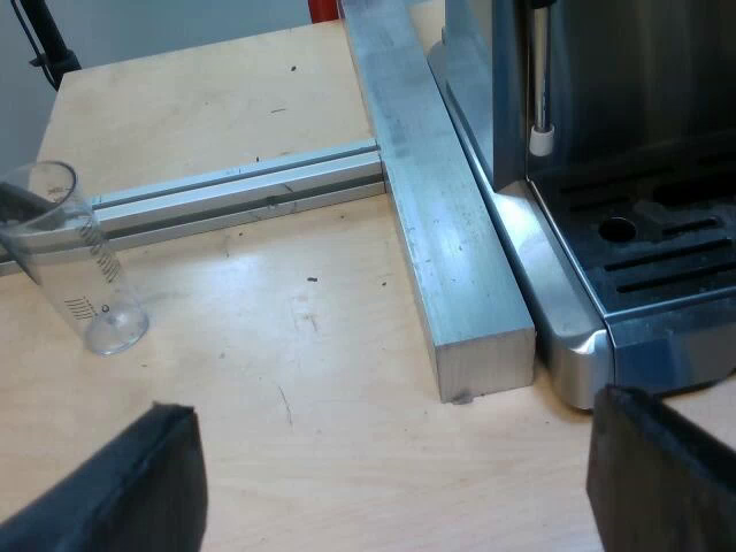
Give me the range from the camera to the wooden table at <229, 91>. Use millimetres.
approximately 632 mm
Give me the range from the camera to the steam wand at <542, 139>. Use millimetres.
approximately 380 mm
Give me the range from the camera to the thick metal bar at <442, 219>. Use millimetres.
approximately 404 mm
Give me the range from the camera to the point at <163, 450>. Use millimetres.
approximately 102 mm
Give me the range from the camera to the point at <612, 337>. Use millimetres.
approximately 329 mm
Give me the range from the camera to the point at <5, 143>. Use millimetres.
approximately 977 mm
